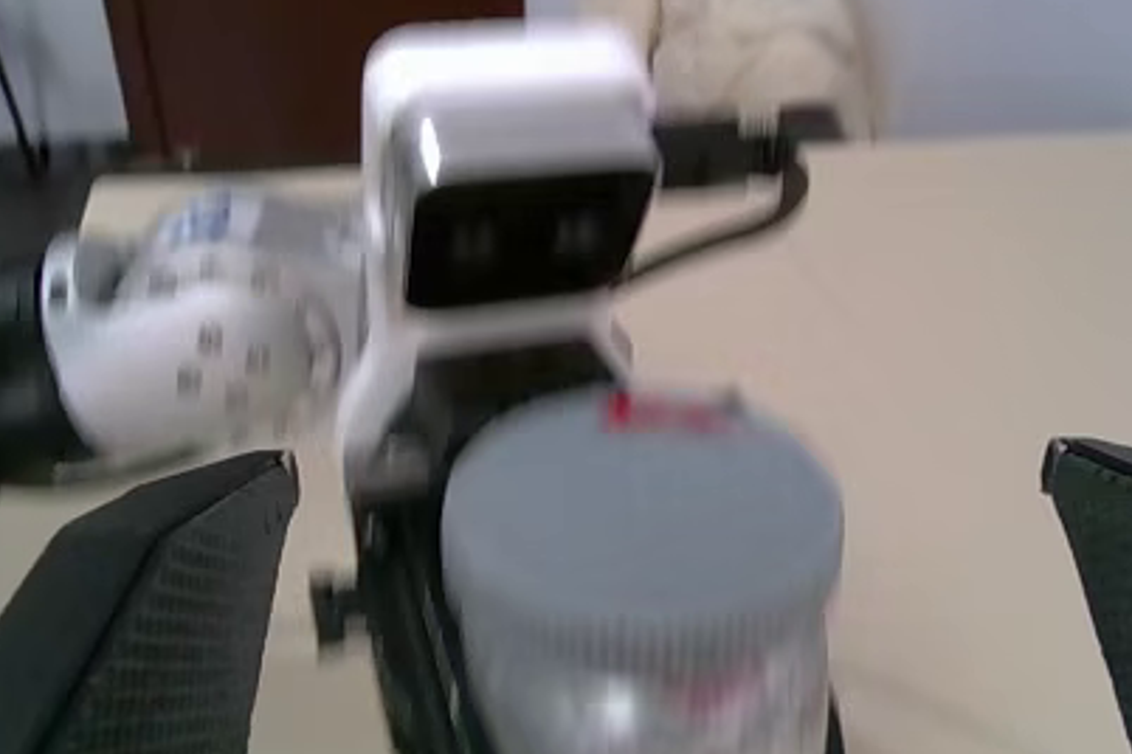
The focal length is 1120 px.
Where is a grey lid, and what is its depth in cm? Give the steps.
Location: (623, 530)
Endpoints: (442, 521), (839, 543)
Size in pixels = sqrt((839 - 442)^2 + (543 - 521)^2) = 398 px
Real size: about 5.0 cm
Distance = focal length * real size / size in pixels = 1120 * 5.0 / 398 = 14.1 cm
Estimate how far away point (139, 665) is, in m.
0.07
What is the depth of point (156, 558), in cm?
7.3
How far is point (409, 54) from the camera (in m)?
0.18
